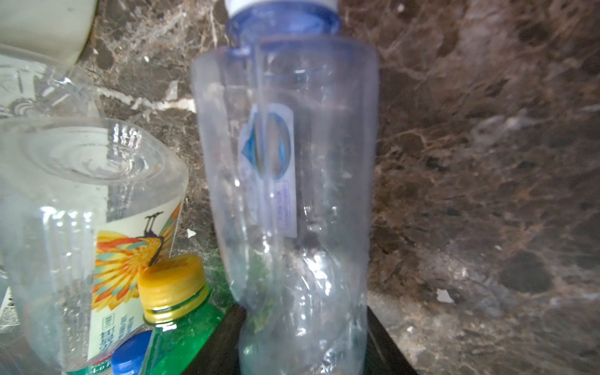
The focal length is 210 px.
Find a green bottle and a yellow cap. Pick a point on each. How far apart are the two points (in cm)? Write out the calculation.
Green bottle: pixel (184, 319), depth ≈ 10.4 cm
Yellow cap: pixel (172, 283), depth ≈ 10.0 cm
Gap in the image plane ≈ 1.9 cm
Depth gap = 10.4 - 10.0 = 0.4 cm
Distance = √(gap in the image plane² + depth gap²) = √(1.9² + 0.4²) = 1.9 cm
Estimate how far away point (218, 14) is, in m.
0.10
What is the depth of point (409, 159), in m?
0.09
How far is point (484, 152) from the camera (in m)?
0.08
